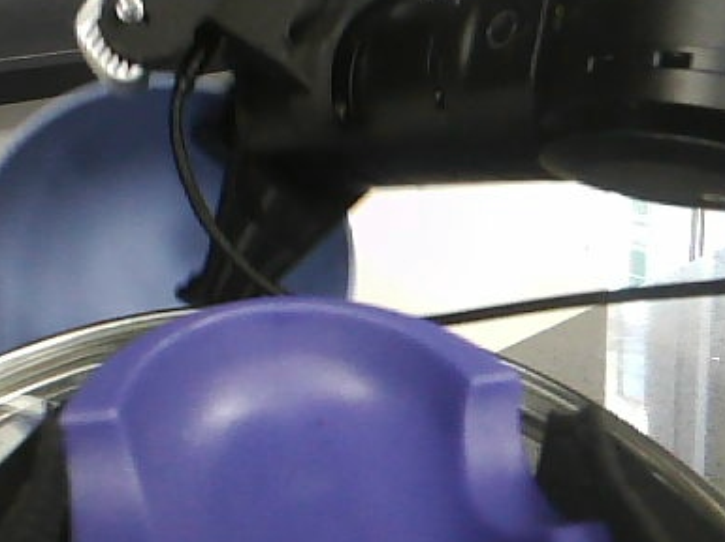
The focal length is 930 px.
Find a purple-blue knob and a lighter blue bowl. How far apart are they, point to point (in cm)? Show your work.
Purple-blue knob: at (328, 509), depth ≈ 10.9 cm
Lighter blue bowl: at (85, 226), depth ≈ 34.5 cm
Gap in the image plane ≈ 9.5 cm
Depth gap = 34.5 − 10.9 = 23.6 cm
Distance = √(gap in the image plane² + depth gap²) = √(9.5² + 23.6²) = 25.4 cm
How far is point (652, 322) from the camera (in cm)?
88.1
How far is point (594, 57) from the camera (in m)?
0.199
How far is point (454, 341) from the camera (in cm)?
12.3
